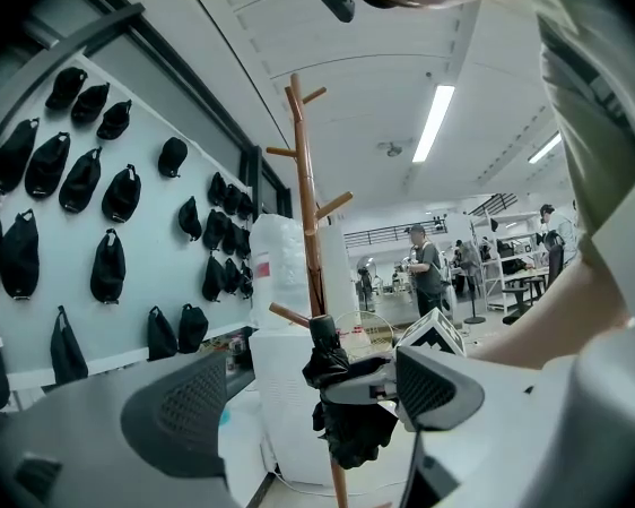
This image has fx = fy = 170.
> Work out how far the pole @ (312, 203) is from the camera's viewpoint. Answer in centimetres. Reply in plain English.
The range from the camera to the pole @ (312, 203) is 34.6 cm.
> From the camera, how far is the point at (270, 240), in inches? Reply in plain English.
From the lens, the point at (270, 240) is about 27.4 in away.
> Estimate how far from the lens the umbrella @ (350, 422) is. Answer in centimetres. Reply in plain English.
Measured from the camera, the umbrella @ (350, 422) is 18.0 cm away.
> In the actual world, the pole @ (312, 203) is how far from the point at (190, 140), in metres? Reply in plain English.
Measured point to point, the pole @ (312, 203) and the point at (190, 140) are 1.162 m apart.
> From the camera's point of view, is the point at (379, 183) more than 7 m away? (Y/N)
N
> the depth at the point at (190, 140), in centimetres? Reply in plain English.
The camera sees the point at (190, 140) at a depth of 86.0 cm.
